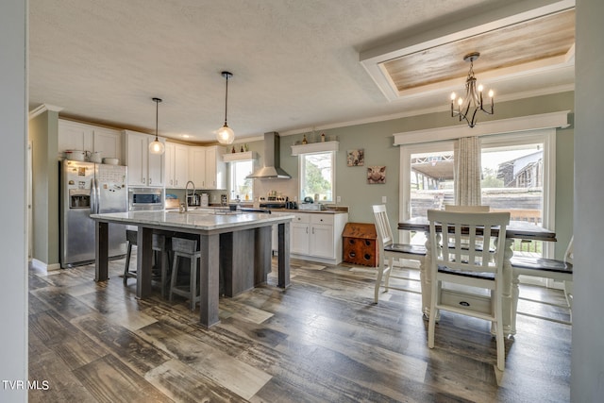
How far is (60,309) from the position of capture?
254 centimetres

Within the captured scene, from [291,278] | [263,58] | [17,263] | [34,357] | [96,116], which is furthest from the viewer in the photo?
[96,116]

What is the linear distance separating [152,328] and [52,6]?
8.25 ft

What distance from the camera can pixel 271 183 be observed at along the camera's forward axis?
223 inches

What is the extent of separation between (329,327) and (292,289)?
0.98 metres

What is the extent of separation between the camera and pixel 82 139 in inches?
172

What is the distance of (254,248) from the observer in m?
3.23

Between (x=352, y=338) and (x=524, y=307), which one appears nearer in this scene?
(x=352, y=338)

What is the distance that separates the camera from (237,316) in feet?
7.98

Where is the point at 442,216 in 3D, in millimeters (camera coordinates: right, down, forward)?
(1044, 112, 1932)

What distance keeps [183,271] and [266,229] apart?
1.20 m

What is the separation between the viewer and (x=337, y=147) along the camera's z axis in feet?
15.6

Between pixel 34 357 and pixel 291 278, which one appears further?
pixel 291 278

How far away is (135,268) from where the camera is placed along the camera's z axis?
401 centimetres

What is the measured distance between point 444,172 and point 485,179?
52 cm

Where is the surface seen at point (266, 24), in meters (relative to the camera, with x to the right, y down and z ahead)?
(-0.28, -1.38, 2.02)

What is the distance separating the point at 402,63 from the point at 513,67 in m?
1.18

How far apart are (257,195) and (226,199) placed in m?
0.95

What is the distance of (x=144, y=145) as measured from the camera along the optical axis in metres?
5.11

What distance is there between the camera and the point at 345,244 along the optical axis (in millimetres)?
4453

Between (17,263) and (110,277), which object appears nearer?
(17,263)

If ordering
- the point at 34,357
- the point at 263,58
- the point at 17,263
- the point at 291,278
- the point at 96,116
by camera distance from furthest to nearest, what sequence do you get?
the point at 96,116 → the point at 291,278 → the point at 263,58 → the point at 34,357 → the point at 17,263

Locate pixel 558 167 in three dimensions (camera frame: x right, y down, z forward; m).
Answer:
(3.15, -0.42, 3.19)
